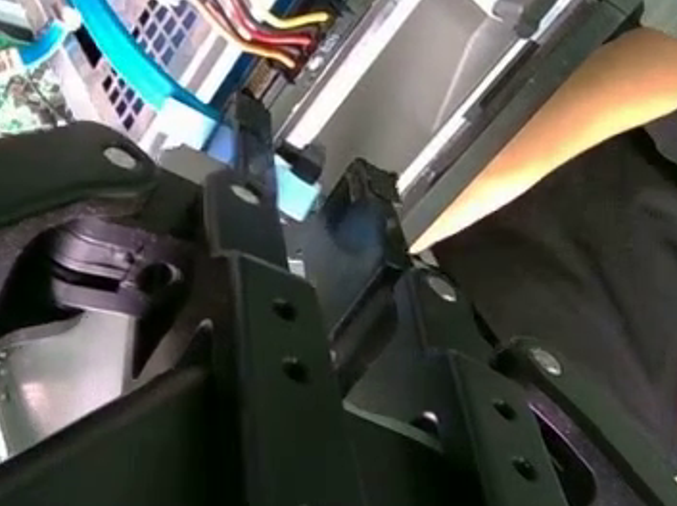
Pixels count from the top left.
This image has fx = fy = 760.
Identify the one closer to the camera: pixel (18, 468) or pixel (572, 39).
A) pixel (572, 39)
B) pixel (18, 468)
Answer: B
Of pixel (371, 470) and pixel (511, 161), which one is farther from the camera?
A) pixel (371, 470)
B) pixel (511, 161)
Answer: B
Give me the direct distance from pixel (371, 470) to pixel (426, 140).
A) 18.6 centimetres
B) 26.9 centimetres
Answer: A
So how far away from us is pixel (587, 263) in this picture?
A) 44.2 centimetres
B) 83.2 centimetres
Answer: B
